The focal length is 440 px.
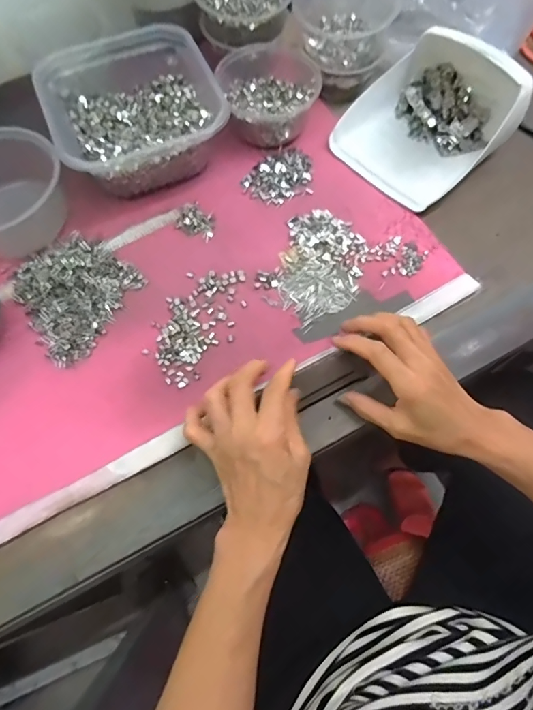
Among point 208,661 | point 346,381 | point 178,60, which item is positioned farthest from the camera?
point 178,60

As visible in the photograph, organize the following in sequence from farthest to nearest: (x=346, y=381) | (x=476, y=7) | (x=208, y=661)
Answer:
(x=476, y=7)
(x=346, y=381)
(x=208, y=661)

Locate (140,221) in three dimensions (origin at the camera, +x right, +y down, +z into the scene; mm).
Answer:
(-138, -145, 480)

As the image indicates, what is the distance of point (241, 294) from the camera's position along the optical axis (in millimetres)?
445

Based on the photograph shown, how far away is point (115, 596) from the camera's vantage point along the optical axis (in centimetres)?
92.9

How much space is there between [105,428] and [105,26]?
1.540 feet

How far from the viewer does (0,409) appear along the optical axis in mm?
401

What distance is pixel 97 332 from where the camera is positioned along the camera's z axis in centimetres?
42.7

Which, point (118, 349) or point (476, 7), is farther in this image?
point (476, 7)

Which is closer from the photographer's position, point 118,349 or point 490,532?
point 118,349

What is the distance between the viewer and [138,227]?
0.476 metres

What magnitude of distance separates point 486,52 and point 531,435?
1.280 ft

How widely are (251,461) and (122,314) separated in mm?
208

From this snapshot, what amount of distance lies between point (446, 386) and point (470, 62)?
1.206 feet

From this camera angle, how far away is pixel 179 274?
45.3 cm

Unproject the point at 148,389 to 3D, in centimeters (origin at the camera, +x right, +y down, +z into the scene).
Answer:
(-10.9, 3.2, 40.9)

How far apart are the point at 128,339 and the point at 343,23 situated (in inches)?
18.29

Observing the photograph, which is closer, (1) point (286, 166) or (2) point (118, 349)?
(2) point (118, 349)

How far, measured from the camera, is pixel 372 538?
30.79 inches

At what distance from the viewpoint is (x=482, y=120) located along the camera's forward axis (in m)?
0.513

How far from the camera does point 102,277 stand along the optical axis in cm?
44.6

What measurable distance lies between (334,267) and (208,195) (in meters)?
0.162

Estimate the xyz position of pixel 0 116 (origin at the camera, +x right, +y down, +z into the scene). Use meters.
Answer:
(-0.335, -0.301, 0.554)
